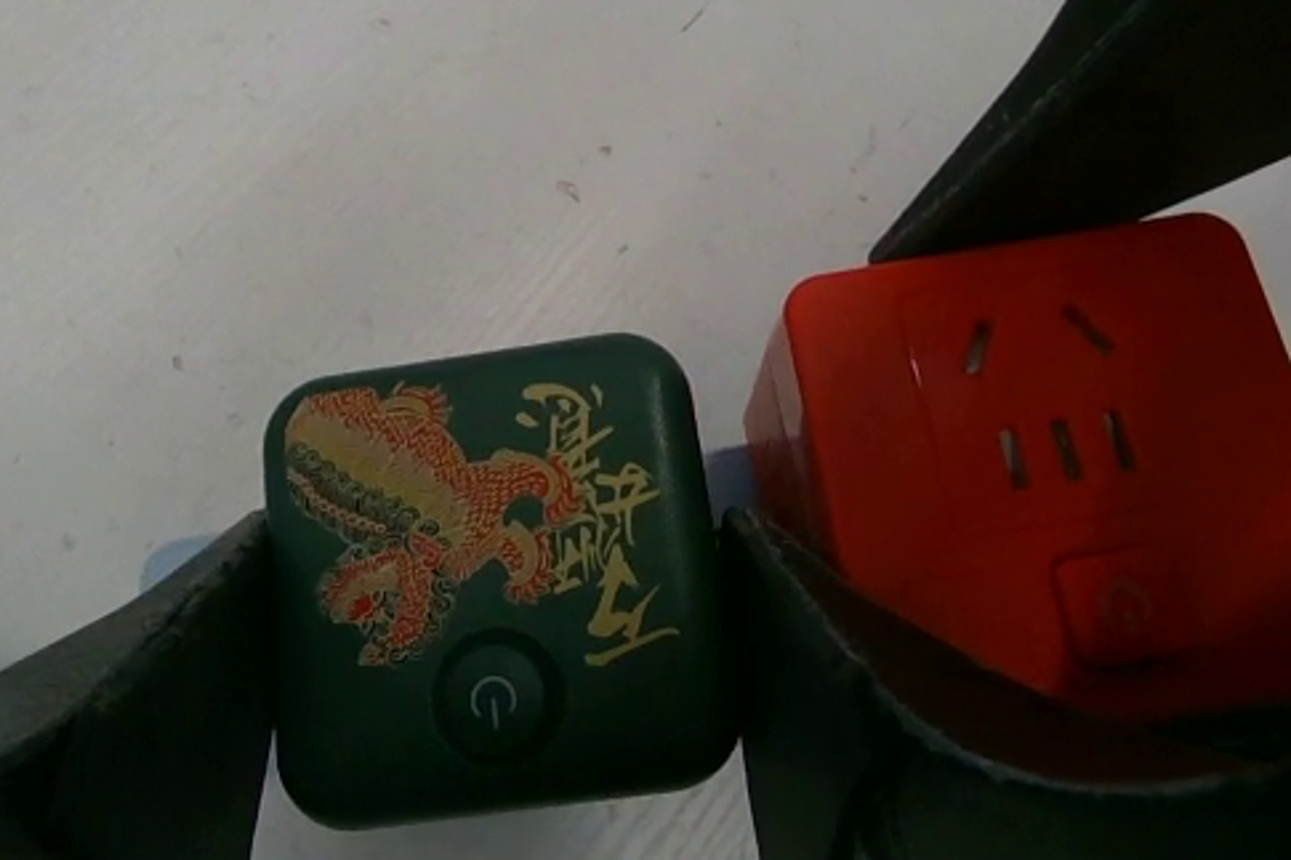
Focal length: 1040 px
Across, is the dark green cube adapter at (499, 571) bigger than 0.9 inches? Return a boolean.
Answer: True
